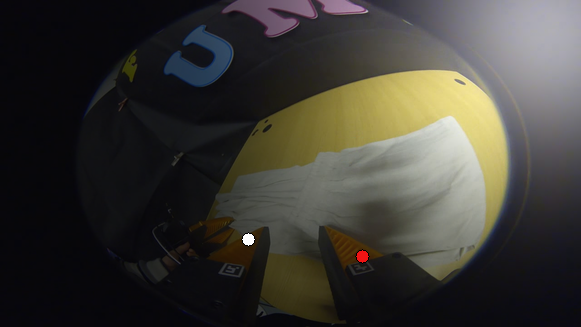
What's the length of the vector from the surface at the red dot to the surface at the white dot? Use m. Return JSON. {"estimate_m": 0.098}
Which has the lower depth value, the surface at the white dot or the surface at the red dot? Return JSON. {"estimate": "surface at the red dot"}
